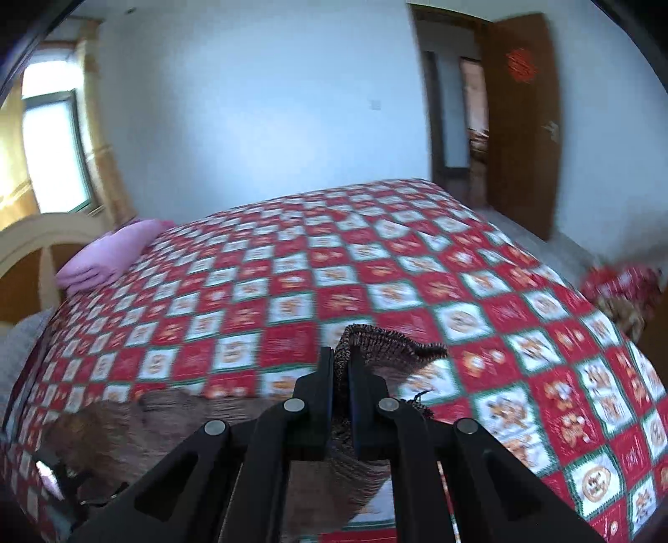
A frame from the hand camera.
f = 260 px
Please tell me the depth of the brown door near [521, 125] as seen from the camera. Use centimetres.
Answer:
141.8 centimetres
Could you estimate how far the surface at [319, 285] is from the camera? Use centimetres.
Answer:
53.5 centimetres
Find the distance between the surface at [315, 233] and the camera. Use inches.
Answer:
29.7 inches
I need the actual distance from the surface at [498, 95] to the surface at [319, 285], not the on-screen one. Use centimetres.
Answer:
257.8 centimetres
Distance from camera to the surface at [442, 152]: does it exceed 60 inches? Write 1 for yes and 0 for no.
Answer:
1
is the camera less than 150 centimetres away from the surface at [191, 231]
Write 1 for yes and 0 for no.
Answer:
1
